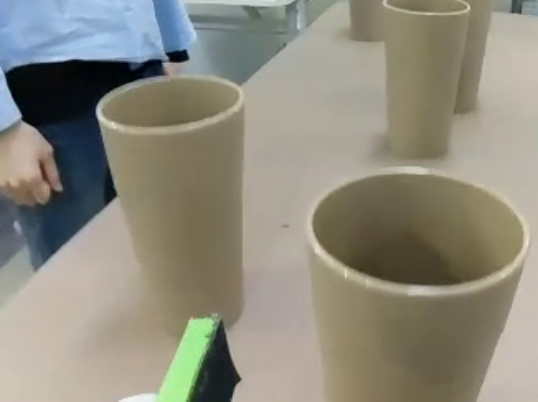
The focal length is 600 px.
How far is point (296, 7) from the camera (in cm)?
146.3
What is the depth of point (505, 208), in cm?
23.7
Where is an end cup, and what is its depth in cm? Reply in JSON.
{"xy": [415, 317], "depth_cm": 19.4}
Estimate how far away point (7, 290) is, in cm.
168.9
